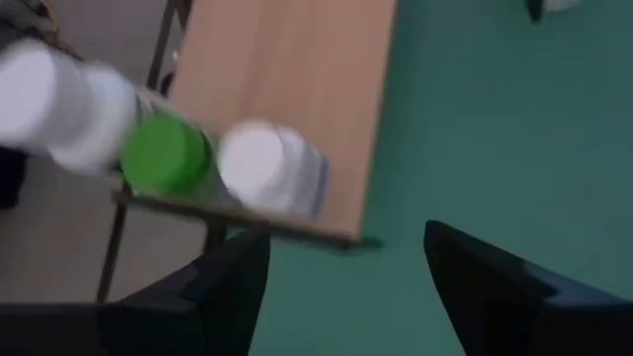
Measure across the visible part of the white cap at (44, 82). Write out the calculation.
Real size ~ 5.3 cm
Edges: (44, 44), (44, 146)
Size in pixels = 146 - 44 = 102 px
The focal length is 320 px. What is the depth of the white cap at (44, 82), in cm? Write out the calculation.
Distance = focal length * real size / size in pixels = 320 * 5.3 / 102 = 16.6 cm
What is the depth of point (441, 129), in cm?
36.6
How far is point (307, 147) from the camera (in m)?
0.185
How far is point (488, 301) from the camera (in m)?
0.072
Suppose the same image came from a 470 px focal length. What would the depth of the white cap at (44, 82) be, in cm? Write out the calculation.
Distance = focal length * real size / size in pixels = 470 * 5.3 / 102 = 24.4 cm
